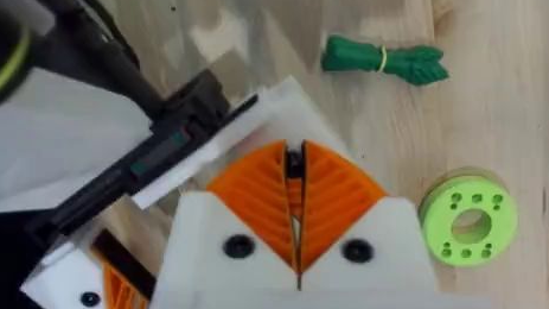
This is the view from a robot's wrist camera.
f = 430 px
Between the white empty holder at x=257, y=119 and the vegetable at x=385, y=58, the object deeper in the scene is the vegetable.
